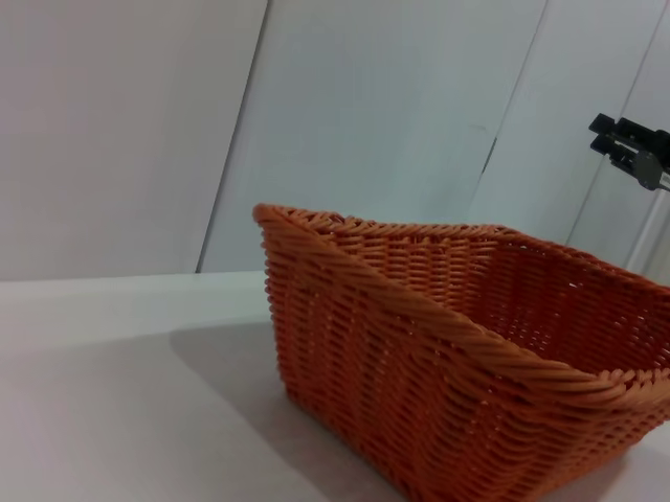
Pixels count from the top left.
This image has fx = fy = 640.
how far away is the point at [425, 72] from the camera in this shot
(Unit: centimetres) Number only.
57.6
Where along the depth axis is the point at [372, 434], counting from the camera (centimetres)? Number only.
30.8
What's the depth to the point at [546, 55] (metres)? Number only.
0.698
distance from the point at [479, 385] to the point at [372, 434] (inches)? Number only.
3.1
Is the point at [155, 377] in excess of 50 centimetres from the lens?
No.
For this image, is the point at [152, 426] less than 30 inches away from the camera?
Yes.
